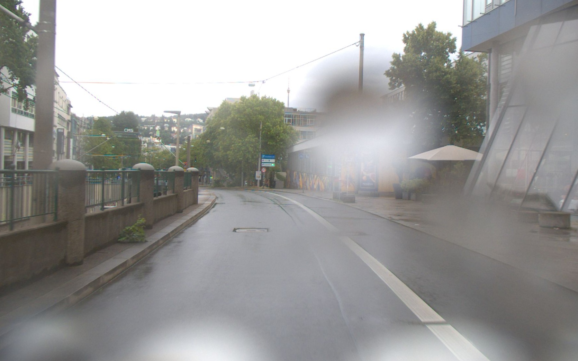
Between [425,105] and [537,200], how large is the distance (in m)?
19.4

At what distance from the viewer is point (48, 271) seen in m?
7.10

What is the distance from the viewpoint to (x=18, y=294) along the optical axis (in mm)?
6231

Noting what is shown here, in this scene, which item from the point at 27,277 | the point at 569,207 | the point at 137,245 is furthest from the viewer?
the point at 569,207

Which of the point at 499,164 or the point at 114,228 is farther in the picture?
the point at 499,164

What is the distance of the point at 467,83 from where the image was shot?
1492 inches

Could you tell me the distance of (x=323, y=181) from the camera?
50.4 m

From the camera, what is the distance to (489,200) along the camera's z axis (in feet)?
73.6

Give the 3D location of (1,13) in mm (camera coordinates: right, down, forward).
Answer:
(-3785, -2099, 7391)

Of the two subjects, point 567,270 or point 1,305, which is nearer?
point 1,305

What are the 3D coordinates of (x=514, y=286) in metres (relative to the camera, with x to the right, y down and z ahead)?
(2.94, 1.31, 7.25)

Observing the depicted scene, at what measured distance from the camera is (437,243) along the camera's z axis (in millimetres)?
11392

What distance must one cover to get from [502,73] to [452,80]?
9.88 m

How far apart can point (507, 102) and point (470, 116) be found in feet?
45.8

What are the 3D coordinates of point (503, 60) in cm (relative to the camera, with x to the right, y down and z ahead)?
(1098, -583, 2823)

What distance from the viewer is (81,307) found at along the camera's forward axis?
6.59 metres

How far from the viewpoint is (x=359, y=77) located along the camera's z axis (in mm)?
40845

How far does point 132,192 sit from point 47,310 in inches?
245

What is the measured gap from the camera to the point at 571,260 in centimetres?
928

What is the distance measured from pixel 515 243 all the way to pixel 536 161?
34.1 ft

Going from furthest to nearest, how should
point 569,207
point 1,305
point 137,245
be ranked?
point 569,207
point 137,245
point 1,305

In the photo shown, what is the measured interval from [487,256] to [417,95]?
105 ft

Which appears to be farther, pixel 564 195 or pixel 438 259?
pixel 564 195
